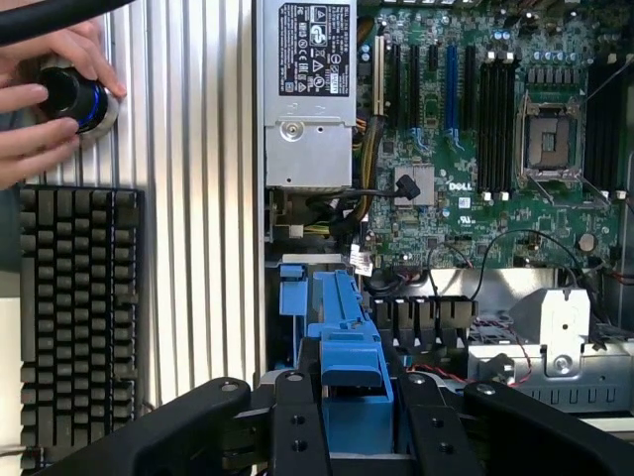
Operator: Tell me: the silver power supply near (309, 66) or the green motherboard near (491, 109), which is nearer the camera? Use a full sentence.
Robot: For the silver power supply near (309, 66) versus the green motherboard near (491, 109), closer to the camera is the silver power supply.
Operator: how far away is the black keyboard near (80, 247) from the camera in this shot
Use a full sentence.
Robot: The distance between the lens and the black keyboard near (80, 247) is 41.5 cm.
